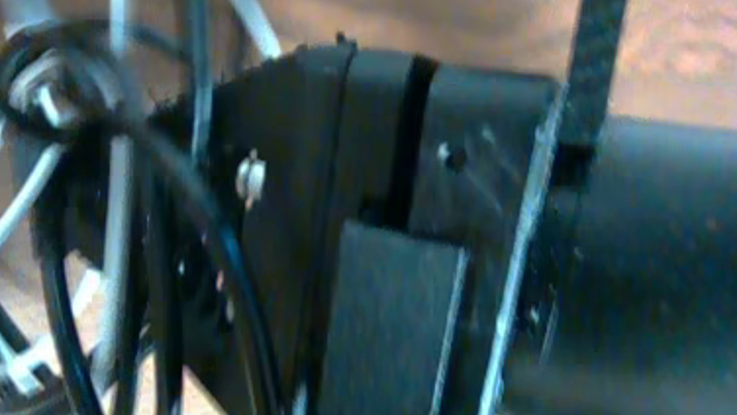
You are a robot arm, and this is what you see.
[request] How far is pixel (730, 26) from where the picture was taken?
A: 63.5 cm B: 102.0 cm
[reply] A
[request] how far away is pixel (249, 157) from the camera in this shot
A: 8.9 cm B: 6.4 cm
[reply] A
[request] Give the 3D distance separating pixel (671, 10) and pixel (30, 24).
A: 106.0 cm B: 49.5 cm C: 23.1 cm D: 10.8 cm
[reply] B
